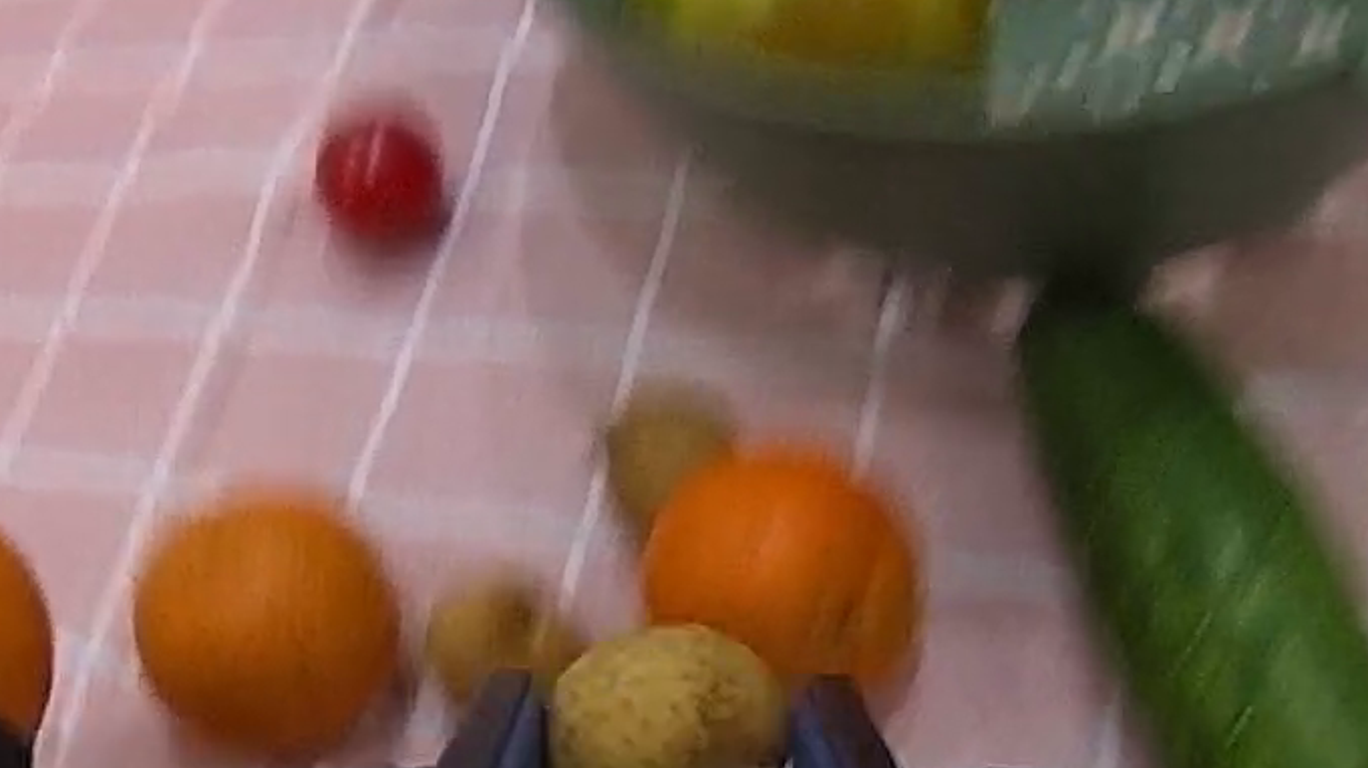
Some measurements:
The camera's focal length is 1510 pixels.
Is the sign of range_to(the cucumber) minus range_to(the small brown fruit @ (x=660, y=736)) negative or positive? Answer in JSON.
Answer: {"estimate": "positive"}
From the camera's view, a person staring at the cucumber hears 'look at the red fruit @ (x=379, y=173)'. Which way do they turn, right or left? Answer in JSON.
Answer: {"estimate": "left"}
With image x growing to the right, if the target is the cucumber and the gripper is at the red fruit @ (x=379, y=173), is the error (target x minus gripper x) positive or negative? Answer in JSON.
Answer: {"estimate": "positive"}
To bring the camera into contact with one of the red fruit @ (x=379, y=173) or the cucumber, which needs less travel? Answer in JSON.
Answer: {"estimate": "the cucumber"}
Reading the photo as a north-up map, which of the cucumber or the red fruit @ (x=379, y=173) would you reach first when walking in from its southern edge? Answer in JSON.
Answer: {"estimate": "the cucumber"}
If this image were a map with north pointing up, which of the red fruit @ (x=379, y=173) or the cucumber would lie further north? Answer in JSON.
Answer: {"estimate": "the red fruit"}
